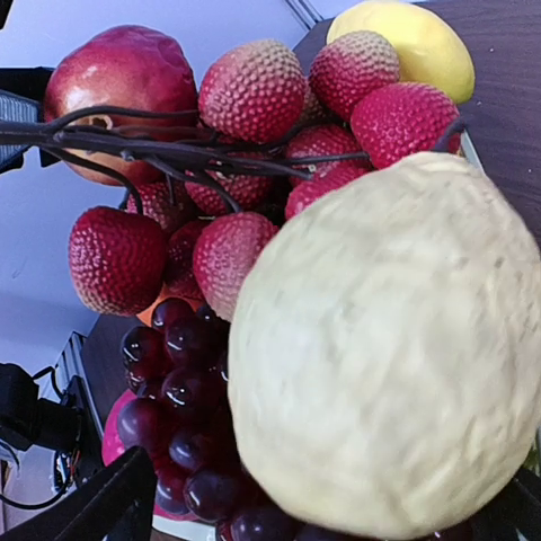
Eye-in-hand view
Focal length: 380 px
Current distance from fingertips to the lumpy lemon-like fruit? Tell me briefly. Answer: Around 0.058 m to the lumpy lemon-like fruit.
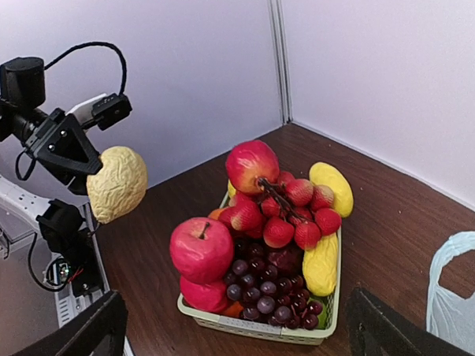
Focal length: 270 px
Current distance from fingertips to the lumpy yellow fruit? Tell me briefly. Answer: Around 0.204 m to the lumpy yellow fruit.
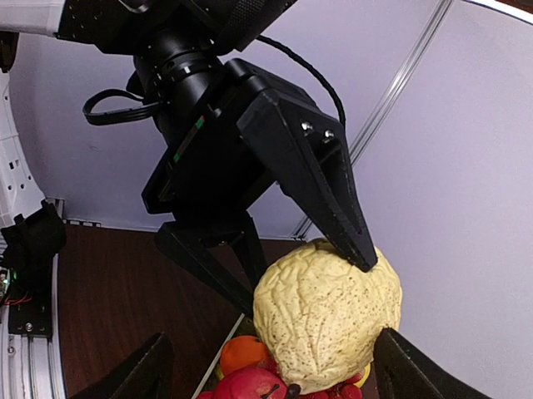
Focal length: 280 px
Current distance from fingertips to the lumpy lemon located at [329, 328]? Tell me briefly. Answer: Around 0.022 m to the lumpy lemon located at [329, 328].
